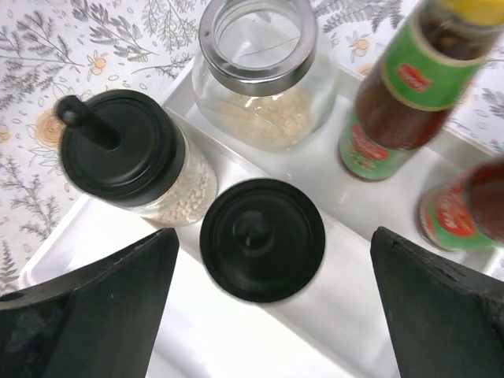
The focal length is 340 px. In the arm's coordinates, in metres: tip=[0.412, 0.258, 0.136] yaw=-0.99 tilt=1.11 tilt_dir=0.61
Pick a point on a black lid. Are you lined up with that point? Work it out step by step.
Black lid: at (262, 227)
Going straight down, the gripper lands at: (273, 237)
Offset right in the picture ~ -0.005 m
Offset up in the picture ~ 0.005 m
Picture right, in the arm's axes = (cos(yaw), sin(yaw)) = (cos(-0.99), sin(-0.99)) = (0.549, -0.836)
Picture up, in the arm's axes = (-sin(yaw), cos(yaw)) = (0.836, 0.549)
Move = offset right * picture right + offset up * picture up = -0.005 * (0.549, -0.836) + 0.005 * (0.836, 0.549) = (0.001, 0.007) m
Target = tip + move = (0.412, 0.258) + (0.001, 0.007) = (0.413, 0.265) m
Distance to move = sqrt(0.001**2 + 0.007**2) = 0.007 m
Lined up (within 0.02 m)? 0.007 < 0.02, so yes
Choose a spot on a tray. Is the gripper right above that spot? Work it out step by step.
Tray: at (325, 326)
Going straight down, the gripper lands at: (273, 237)
Offset right in the picture ~ 0.032 m
Offset up in the picture ~ -0.055 m
Picture right, in the arm's axes = (cos(yaw), sin(yaw)) = (cos(-0.99), sin(-0.99)) = (0.549, -0.836)
Picture up, in the arm's axes = (-sin(yaw), cos(yaw)) = (0.836, 0.549)
Move = offset right * picture right + offset up * picture up = 0.032 * (0.549, -0.836) + (-0.055) * (0.836, 0.549) = (-0.028, -0.057) m
Target = tip + move = (0.412, 0.258) + (-0.028, -0.057) = (0.384, 0.201) m
Distance to move = sqrt((-0.028)**2 + (-0.057)**2) = 0.064 m
Lined up (within 0.02 m)? 0.064 >= 0.02, so no
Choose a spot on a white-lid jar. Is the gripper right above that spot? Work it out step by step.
White-lid jar: at (264, 70)
Going straight down, the gripper lands at: (273, 237)
Offset right in the picture ~ -0.005 m
Offset up in the picture ~ 0.093 m
Picture right, in the arm's axes = (cos(yaw), sin(yaw)) = (cos(-0.99), sin(-0.99)) = (0.549, -0.836)
Picture up, in the arm's axes = (-sin(yaw), cos(yaw)) = (0.836, 0.549)
Move = offset right * picture right + offset up * picture up = -0.005 * (0.549, -0.836) + 0.093 * (0.836, 0.549) = (0.075, 0.055) m
Target = tip + move = (0.412, 0.258) + (0.075, 0.055) = (0.487, 0.313) m
Distance to move = sqrt(0.075**2 + 0.055**2) = 0.093 m
Lined up (within 0.02 m)? 0.093 >= 0.02, so no
